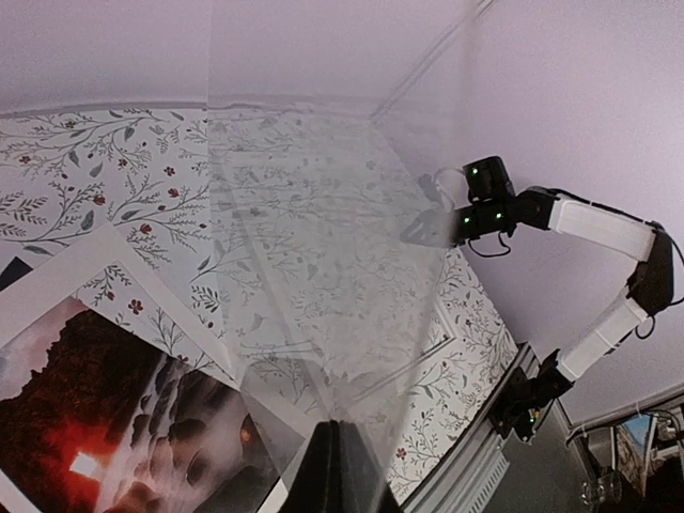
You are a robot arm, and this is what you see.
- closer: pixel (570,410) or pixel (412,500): pixel (412,500)
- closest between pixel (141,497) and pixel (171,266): pixel (141,497)
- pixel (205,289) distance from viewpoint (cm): 42
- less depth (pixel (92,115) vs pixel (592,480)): pixel (92,115)
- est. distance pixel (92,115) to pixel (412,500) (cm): 72
